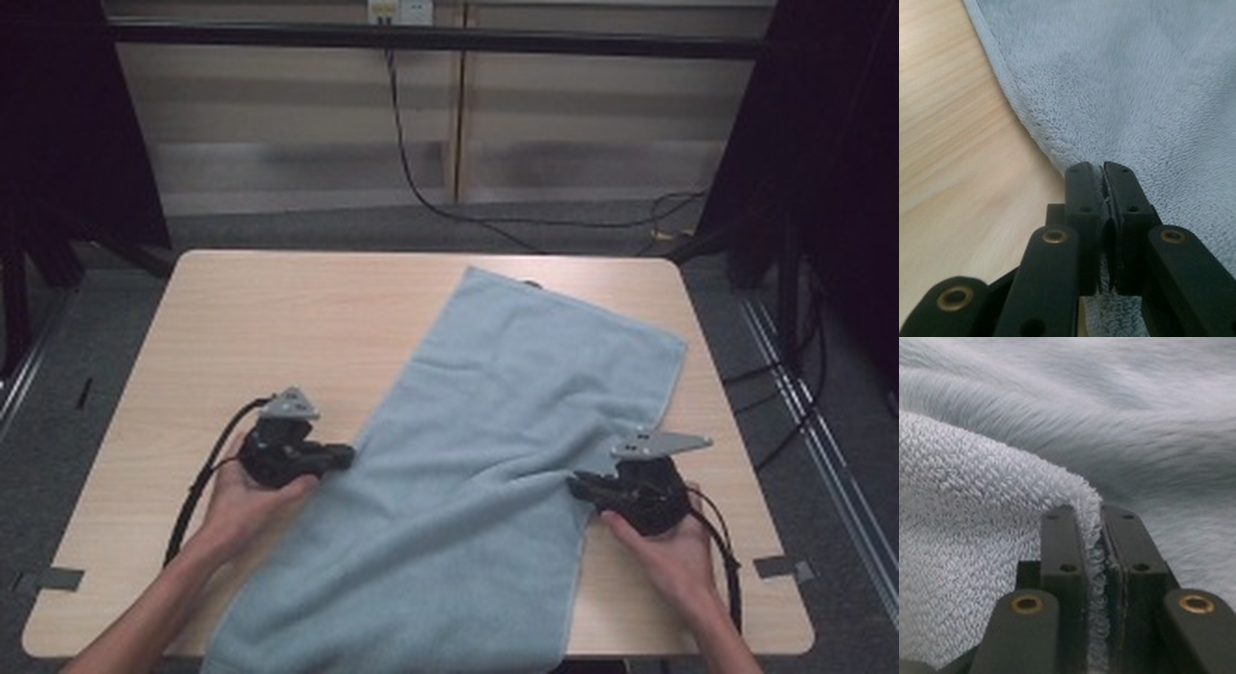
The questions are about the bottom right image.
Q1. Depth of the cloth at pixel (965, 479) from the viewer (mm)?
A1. 126 millimetres.

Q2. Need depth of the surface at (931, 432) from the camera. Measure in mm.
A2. 132 millimetres.

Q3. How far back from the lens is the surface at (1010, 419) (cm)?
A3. 16.6 centimetres.

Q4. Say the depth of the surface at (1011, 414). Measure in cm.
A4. 16.6 centimetres.

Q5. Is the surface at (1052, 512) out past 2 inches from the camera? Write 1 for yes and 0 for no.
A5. 1

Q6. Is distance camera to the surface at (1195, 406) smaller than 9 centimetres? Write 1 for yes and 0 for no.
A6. 0

